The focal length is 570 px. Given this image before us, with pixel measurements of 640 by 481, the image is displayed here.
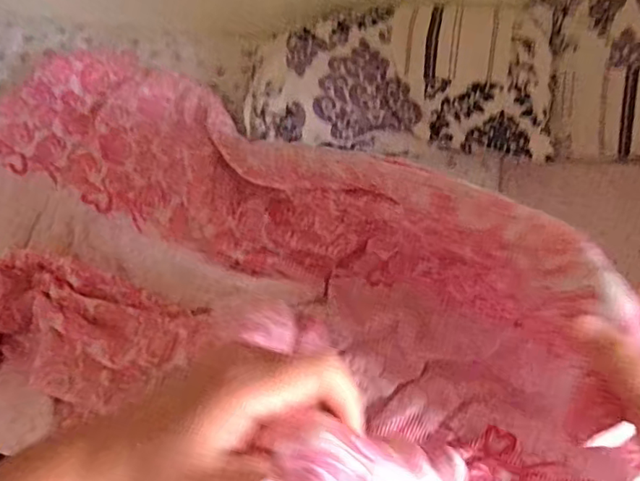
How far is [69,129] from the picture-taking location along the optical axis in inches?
45.94

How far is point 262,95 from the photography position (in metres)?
1.06

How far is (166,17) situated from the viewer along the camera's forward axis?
164.4 cm

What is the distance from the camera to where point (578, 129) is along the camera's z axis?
101.4 centimetres

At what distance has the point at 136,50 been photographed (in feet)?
4.16

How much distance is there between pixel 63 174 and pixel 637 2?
1.08 m

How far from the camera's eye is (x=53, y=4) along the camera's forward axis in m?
1.44

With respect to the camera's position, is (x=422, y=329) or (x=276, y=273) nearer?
(x=422, y=329)

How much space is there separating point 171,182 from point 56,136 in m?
0.25

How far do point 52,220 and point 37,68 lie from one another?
38.1cm

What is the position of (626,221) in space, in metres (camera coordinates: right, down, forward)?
(0.585, -0.038, 1.012)

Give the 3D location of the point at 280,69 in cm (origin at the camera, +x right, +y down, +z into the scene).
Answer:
(-6.6, -30.5, 104.9)

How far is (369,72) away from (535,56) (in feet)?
0.96

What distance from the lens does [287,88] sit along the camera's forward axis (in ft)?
3.42

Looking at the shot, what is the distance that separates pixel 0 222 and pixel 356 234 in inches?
25.13

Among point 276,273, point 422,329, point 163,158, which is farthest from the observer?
point 163,158

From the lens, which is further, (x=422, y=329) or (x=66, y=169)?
(x=66, y=169)

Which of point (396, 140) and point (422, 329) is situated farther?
point (396, 140)

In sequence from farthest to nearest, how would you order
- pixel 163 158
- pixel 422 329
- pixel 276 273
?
pixel 163 158, pixel 276 273, pixel 422 329

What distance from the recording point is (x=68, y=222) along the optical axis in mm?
1057

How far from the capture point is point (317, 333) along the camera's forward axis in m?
0.85

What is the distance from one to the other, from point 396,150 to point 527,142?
0.816 feet

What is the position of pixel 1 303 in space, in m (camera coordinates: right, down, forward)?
(-0.479, 0.098, 0.942)
